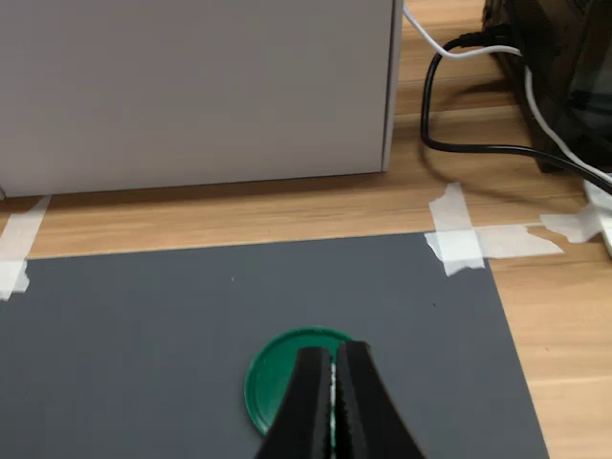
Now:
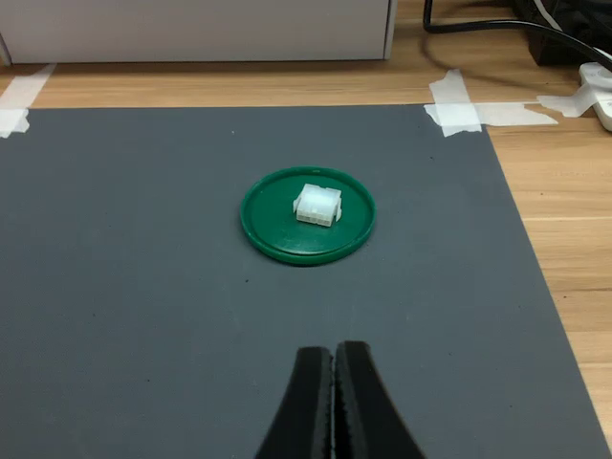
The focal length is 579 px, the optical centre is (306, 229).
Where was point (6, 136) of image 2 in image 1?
[6, 298]
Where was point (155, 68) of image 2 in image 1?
[151, 195]
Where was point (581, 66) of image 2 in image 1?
[585, 181]
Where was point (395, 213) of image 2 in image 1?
[400, 382]
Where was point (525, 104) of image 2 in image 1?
[528, 227]
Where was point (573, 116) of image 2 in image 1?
[578, 241]
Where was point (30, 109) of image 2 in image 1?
[28, 260]
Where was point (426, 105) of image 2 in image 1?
[426, 234]
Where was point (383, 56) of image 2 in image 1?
[382, 169]
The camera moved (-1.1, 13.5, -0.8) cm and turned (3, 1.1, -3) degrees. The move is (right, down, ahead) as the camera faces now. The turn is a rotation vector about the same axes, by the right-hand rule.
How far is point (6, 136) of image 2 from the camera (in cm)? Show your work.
Same point in image 1: (6, 298)
Lens distortion: small
Corrected for the turn = (6, 298) rotated by (-3, -1.1, 3) degrees = (-14, 313)
Parallax in y = 313 - 136 = 177 px
Pixels from centre = 313 - 229 = 84 px
Depth = (focal length * move down - pixels from centre * move ahead) / parallax = (579 * 13.5 - 84 * (-0.8)) / 177 = (7816.5 - (-67.2)) / 177 = 7883.7 / 177 = 44.5 cm
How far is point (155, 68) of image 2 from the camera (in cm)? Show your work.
Same point in image 1: (151, 195)
Lens distortion: small
Corrected for the turn = (151, 195) rotated by (-3, -1.1, 3) degrees = (141, 217)
Parallax in y = 217 - 68 = 149 px
Pixels from centre = 217 - 229 = -12 px
Depth = (focal length * move down - pixels from centre * move ahead) / parallax = (579 * 13.5 - (-12) * (-0.8)) / 149 = (7816.5 - 9.6) / 149 = 7806.9 / 149 = 52.4 cm
